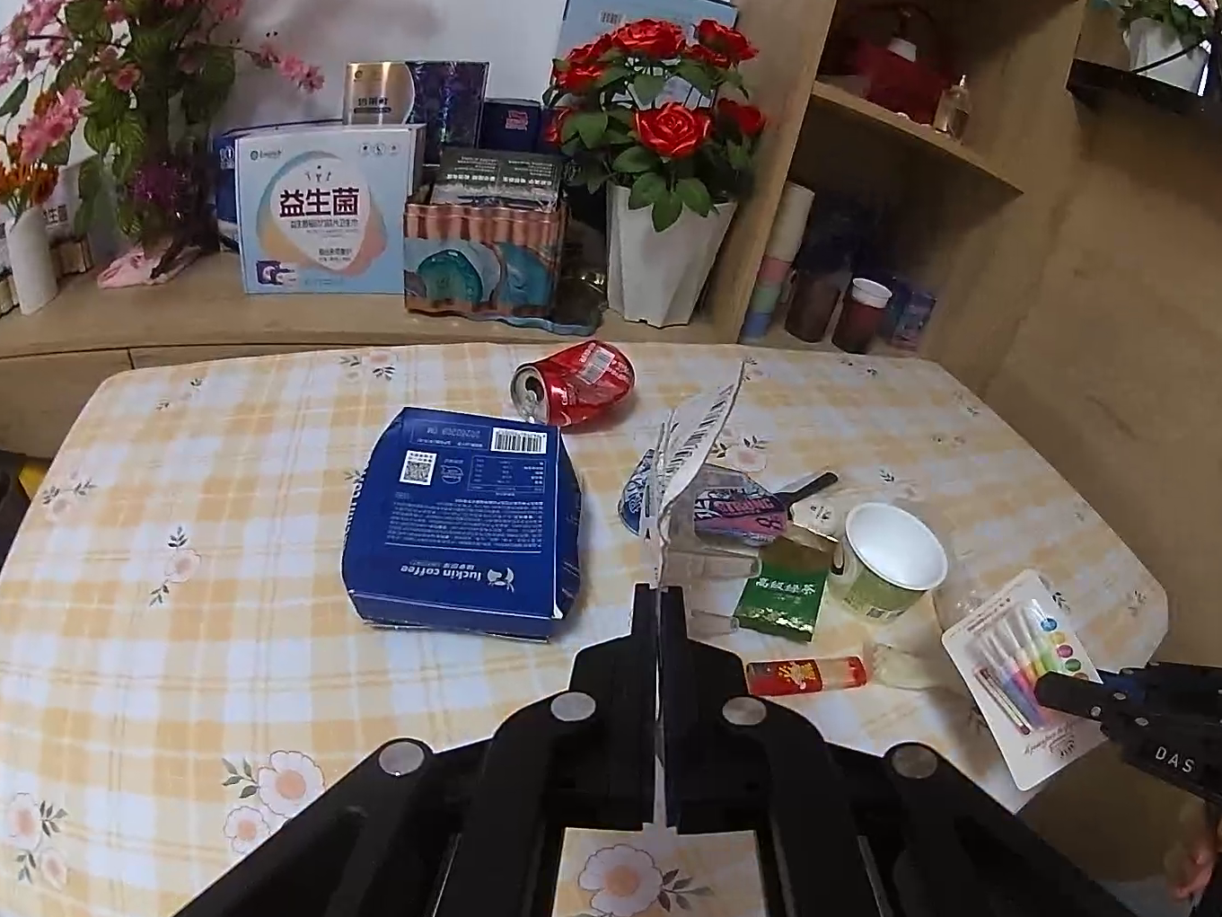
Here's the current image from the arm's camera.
An arrow in the image starts at the green tea sachet near (784, 595) and ends at the crushed red can near (580, 383). Ignoring vertical movement, which way does it point, left or right?
Left.
When the crushed red can near (580, 383) is pulled away from the green tea sachet near (784, 595), which side of the crushed red can near (580, 383) goes first, left or right?
Left.
